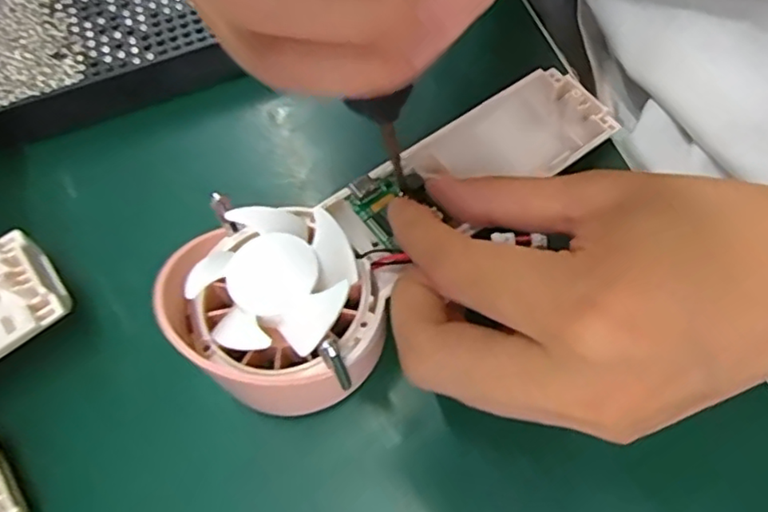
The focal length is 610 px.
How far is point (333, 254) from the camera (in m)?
0.208
